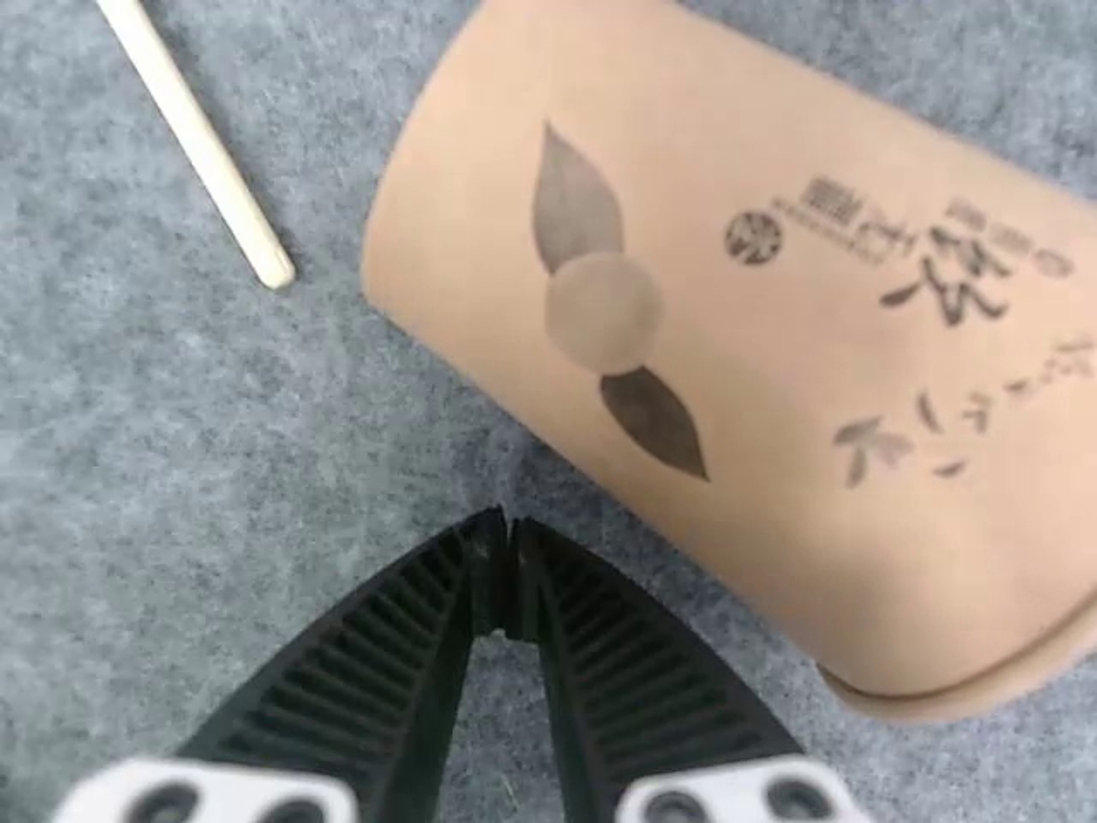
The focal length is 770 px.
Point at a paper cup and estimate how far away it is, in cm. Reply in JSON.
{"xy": [737, 343], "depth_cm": 8.0}
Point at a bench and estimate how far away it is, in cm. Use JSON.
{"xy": [153, 516], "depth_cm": 12.5}
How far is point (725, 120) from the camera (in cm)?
8.1
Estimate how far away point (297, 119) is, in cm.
13.2
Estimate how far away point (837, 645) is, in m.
0.091
